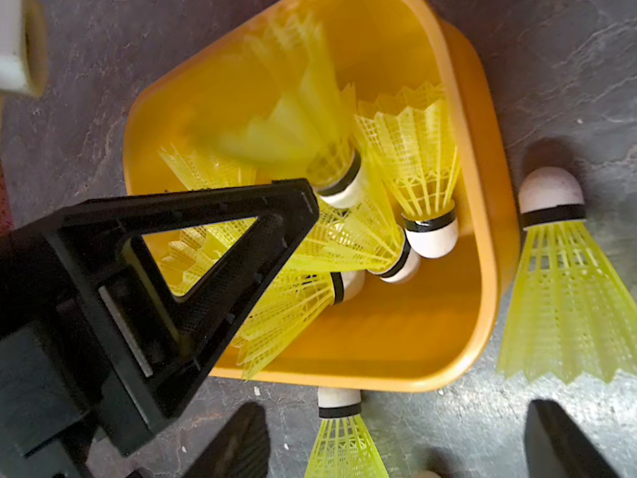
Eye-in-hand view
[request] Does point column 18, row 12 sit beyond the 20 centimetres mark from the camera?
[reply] no
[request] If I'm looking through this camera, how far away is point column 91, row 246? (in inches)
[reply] about 5.8 inches
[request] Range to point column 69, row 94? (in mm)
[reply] about 515 millimetres
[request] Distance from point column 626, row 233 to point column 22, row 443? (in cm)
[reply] about 21.2 centimetres
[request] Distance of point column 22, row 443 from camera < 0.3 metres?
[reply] yes
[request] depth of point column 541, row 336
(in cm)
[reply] about 16.1 centimetres
